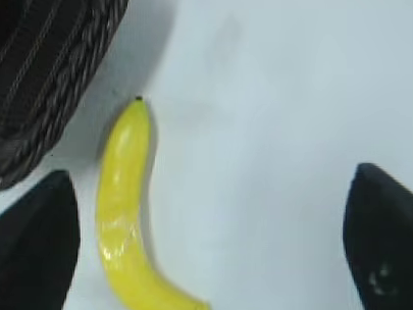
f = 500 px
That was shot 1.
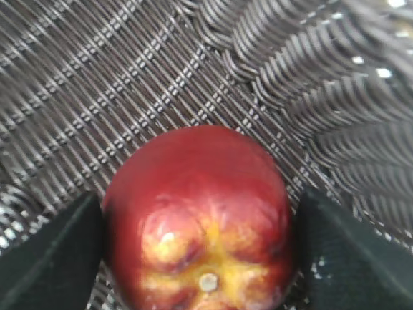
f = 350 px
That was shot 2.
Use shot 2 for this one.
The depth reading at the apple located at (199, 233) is 9.5 cm.
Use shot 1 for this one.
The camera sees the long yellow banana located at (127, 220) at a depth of 38.1 cm.
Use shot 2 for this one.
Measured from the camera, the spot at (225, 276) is 10.0 cm away.
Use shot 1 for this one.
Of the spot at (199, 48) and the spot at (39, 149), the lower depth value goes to the spot at (39, 149).
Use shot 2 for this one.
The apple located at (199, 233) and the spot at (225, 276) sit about 1.6 cm from each other.
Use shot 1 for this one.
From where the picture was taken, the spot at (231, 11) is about 40.2 cm away.
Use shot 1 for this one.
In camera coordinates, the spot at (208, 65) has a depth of 40.3 cm.
